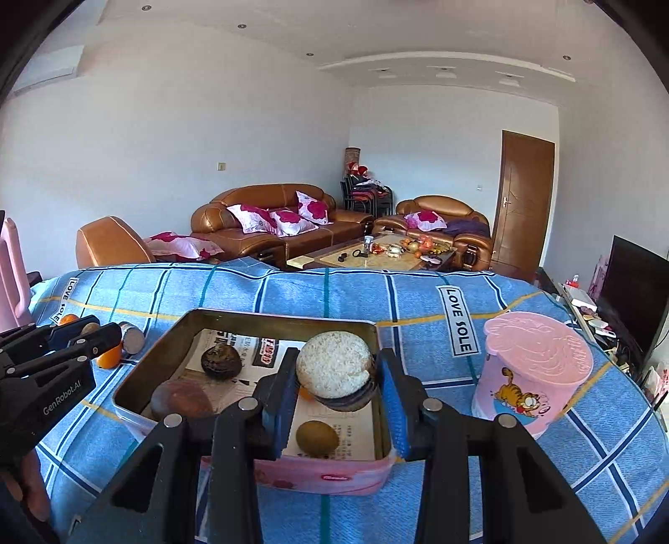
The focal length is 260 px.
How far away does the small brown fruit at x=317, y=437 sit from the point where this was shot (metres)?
Maybe 0.151 metres.
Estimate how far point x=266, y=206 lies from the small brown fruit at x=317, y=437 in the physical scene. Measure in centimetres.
About 277.2 centimetres, straight-line.
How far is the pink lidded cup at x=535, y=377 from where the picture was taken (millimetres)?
Estimated at 123 millimetres.
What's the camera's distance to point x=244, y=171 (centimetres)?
260.3 centimetres, roughly.
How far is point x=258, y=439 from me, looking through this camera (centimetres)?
Depth: 6.4 centimetres.
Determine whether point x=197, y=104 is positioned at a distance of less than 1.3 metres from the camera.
no
